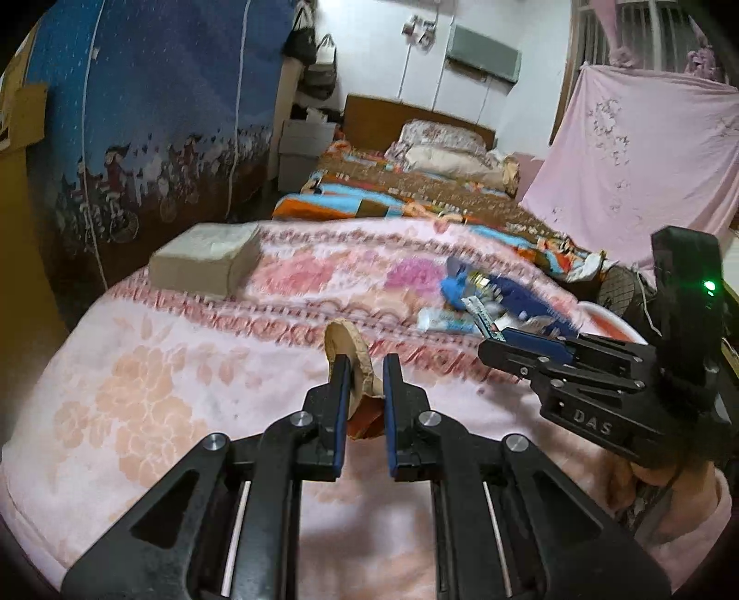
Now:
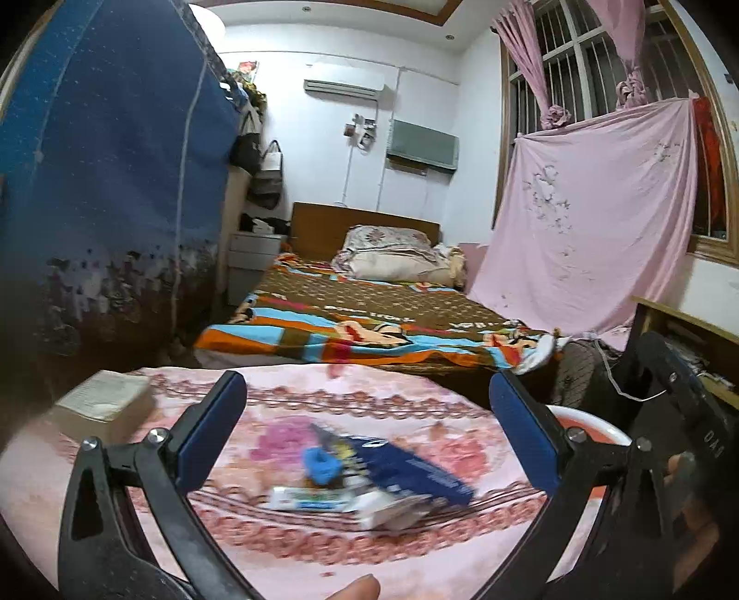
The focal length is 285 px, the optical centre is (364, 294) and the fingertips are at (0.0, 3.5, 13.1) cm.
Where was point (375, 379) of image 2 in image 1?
[475, 238]
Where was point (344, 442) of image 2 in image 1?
[479, 273]
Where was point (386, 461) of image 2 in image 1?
[516, 289]
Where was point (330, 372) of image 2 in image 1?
[436, 227]
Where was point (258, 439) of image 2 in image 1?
[388, 274]
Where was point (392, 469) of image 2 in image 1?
[521, 297]
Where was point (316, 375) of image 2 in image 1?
[425, 229]
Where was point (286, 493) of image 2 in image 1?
[435, 314]
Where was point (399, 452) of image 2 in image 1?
[520, 287]
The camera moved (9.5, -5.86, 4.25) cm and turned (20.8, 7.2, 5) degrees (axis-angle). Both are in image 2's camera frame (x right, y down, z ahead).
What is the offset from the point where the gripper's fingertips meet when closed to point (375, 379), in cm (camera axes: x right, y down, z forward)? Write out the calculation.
In image 1: (475, 238)
Lens distortion: too large to triangulate
Depth by eye ≈ 36.5 cm
Right of the camera ≈ 1.4 cm
Down from the camera ≈ 11.3 cm
From the fingertips = (right, down, depth) - fingertips = (1.4, 11.3, 36.5) - (0.0, 3.5, 13.1) = (1.4, 7.8, 23.4) cm
Between the fingers? no
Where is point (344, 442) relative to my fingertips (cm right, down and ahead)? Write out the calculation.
In image 1: (479, 273)
Lens distortion: too large to triangulate
Depth by eye ≈ 21.2 cm
Right of the camera ≈ -1.7 cm
Down from the camera ≈ 12.3 cm
From the fingertips = (right, down, depth) - fingertips = (-1.7, 12.3, 21.2) - (0.0, 3.5, 13.1) = (-1.7, 8.8, 8.1) cm
Between the fingers? no
